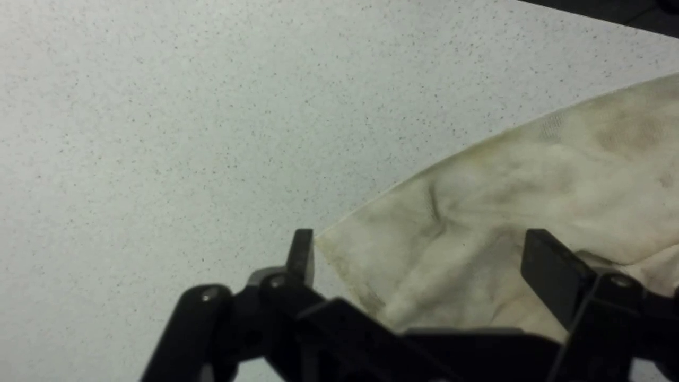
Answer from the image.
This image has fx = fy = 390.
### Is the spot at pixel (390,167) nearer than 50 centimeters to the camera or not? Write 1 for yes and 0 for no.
1

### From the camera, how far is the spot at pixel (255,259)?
34.9 centimeters.

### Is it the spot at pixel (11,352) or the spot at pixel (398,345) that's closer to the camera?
The spot at pixel (398,345).

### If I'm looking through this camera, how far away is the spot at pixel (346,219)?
32.7 centimeters.

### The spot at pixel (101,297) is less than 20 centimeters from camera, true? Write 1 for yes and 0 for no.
0

